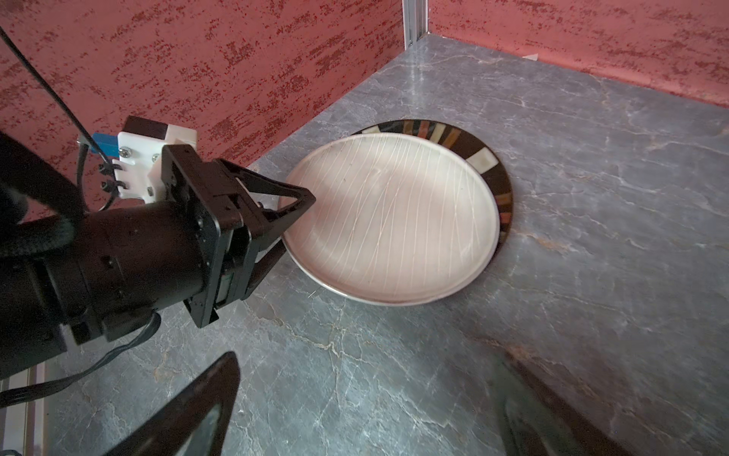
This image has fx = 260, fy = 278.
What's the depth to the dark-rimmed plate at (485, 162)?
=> 275 mm.
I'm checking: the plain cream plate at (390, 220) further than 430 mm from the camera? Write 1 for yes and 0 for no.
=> 0
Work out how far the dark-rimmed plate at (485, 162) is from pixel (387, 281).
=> 165 mm.
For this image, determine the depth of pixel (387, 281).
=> 219 mm.
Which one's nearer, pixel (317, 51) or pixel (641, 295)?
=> Pixel (641, 295).
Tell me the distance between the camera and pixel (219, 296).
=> 161 mm.
